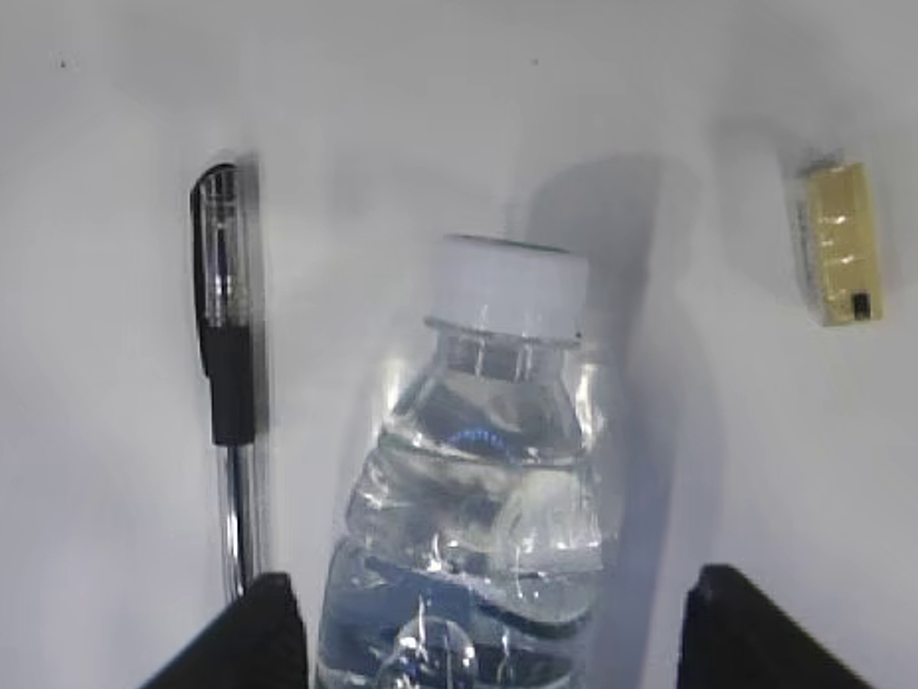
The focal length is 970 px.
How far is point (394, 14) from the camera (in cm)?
22.8
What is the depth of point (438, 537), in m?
0.192
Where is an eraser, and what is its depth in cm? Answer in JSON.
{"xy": [841, 244], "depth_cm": 19.6}
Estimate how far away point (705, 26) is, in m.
0.215
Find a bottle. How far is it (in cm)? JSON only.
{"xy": [461, 650], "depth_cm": 19.3}
